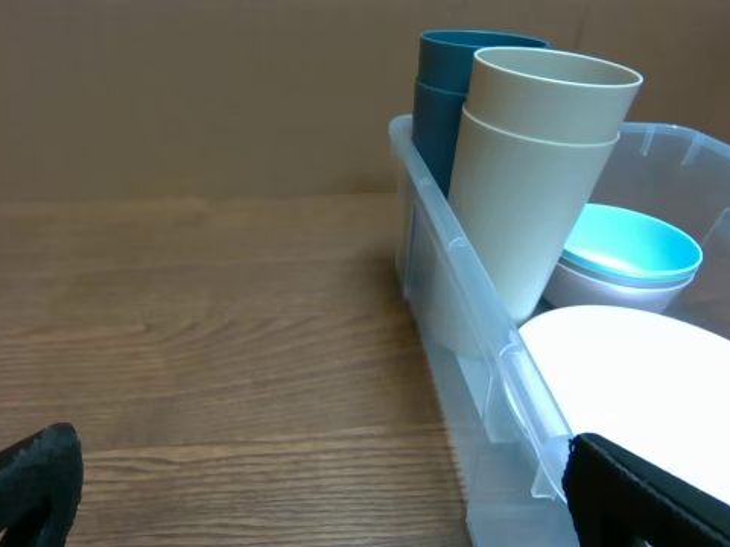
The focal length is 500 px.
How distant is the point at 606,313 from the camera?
1.209 ft

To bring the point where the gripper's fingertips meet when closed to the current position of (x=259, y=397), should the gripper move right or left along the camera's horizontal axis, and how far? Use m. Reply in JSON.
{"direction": "left", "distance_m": 0.063}

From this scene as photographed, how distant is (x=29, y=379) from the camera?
0.32m

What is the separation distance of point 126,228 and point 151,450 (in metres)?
0.30

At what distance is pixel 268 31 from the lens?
51.2 cm

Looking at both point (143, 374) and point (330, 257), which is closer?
point (143, 374)

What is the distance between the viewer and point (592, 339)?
35.6cm

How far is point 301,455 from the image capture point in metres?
0.29

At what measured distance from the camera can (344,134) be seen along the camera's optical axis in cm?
58.9

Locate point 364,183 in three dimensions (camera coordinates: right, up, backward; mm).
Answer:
(-2, 114, -626)

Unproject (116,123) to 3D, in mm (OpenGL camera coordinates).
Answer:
(-278, 167, -530)

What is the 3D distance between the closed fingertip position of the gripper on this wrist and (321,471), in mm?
206

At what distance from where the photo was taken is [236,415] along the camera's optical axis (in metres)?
0.31

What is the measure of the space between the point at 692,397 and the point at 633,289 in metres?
0.08

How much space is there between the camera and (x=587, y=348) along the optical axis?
35.1cm

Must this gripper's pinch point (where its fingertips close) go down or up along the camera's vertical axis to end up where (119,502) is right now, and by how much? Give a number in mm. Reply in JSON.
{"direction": "down", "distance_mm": 89}

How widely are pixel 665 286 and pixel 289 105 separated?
0.41 metres

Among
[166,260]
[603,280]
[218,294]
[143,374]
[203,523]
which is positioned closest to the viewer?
[203,523]

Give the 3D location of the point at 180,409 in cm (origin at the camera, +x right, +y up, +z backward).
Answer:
(-12.0, -8.8, -31.1)

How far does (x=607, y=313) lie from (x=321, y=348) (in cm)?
20.9

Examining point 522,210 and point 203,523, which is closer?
point 203,523

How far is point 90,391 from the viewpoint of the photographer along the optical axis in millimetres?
316

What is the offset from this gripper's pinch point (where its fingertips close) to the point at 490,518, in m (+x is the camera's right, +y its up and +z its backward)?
(0.068, -0.083, -0.143)

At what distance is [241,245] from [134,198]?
0.18 metres

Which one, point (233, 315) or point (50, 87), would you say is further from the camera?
point (50, 87)

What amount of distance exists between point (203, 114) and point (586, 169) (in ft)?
1.37

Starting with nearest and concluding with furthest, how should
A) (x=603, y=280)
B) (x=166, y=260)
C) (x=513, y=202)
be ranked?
1. (x=513, y=202)
2. (x=603, y=280)
3. (x=166, y=260)
